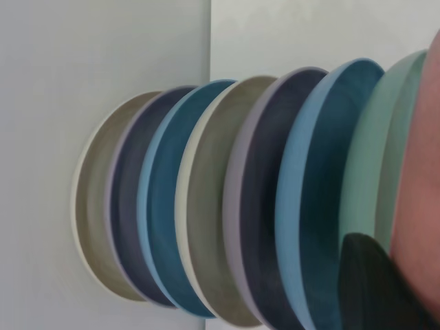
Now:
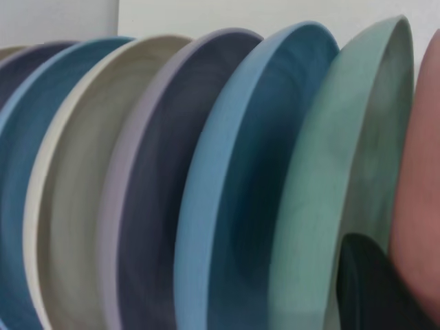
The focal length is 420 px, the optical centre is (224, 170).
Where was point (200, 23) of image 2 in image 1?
[276, 64]
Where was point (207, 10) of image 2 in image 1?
[282, 53]
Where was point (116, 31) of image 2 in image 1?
[209, 77]
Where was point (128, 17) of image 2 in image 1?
[219, 65]
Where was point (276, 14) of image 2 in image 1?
[338, 50]
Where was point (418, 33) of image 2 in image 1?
out of view
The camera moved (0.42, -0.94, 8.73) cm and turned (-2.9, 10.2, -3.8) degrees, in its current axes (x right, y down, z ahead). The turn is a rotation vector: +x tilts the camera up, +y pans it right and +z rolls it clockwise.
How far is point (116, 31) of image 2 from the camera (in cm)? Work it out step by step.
Match in image 1: (209, 77)
Lens distortion: small
Corrected for the turn = (209, 77) rotated by (2.9, -10.2, 3.8) degrees = (139, 49)
Shift in x = 139 - 116 = 23 px
Pixels from centre = 139 - 224 = -85 px
Depth = (focal length · move right - pixels from centre · move ahead) / shift = (420 · 0.42 - (-85) · 8.73) / 23 = (176.4 - (-742.05)) / 23 = 918.45 / 23 = 39.9 cm
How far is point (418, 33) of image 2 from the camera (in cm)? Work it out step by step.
Match in image 1: out of view, so can't triangulate
Depth by eye ≈ 29.4 cm
